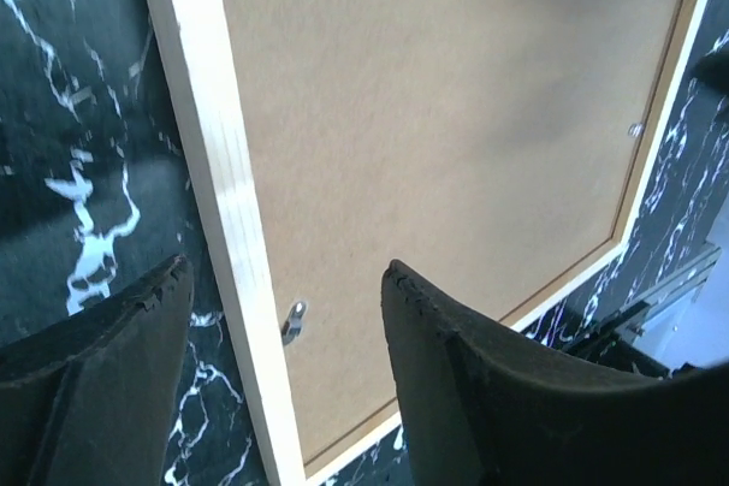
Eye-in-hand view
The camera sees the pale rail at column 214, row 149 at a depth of 16.1 centimeters.
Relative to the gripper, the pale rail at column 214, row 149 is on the left.
